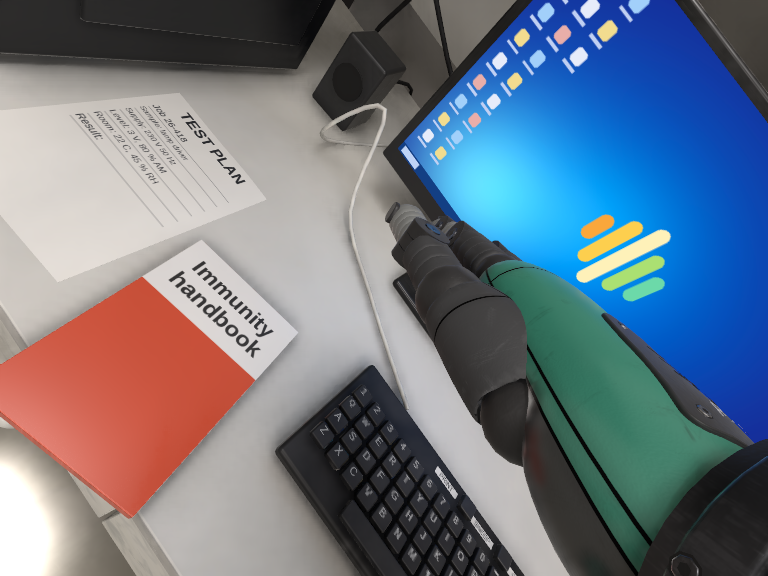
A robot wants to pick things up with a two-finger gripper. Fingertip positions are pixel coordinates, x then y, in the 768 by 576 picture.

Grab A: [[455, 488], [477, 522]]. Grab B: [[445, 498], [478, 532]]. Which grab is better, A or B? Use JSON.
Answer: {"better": "A", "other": "blocked"}

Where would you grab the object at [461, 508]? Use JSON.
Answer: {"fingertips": [[452, 490], [477, 524]]}

